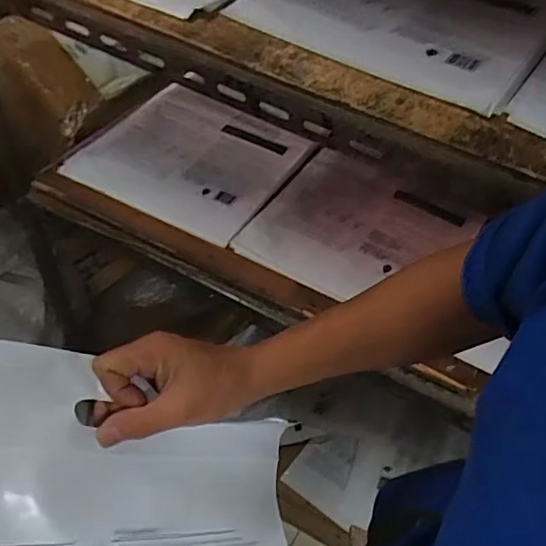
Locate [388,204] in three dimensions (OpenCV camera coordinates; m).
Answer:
(0.183, -0.107, 0.875)

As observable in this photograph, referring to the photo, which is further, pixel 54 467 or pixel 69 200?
pixel 69 200

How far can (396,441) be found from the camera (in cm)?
128.4

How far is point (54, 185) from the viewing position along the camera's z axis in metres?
0.914

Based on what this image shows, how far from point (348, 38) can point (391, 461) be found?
3.224 feet

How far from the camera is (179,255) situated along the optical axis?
83.1cm

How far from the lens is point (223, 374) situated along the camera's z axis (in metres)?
0.411

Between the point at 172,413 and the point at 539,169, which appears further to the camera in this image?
the point at 539,169

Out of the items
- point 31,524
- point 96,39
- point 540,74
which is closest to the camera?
point 31,524

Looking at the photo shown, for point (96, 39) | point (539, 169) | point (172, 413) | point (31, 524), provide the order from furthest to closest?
point (96, 39) > point (539, 169) > point (172, 413) > point (31, 524)

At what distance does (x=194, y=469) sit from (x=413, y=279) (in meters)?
0.230

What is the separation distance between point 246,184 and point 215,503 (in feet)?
1.906

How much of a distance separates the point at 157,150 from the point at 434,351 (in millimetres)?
702

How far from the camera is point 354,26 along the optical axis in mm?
623

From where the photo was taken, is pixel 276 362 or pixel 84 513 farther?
pixel 276 362

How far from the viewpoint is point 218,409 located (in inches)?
16.15

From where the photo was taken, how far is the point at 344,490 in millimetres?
1276

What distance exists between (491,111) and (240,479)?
405 millimetres

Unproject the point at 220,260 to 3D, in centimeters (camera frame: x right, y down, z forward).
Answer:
(-7.2, -1.7, 82.0)

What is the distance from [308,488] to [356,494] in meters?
0.113

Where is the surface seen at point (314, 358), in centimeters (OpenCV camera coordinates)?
(3.3, 6.6, 42.7)

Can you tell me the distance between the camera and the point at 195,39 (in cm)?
59.9

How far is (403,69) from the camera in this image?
565 mm
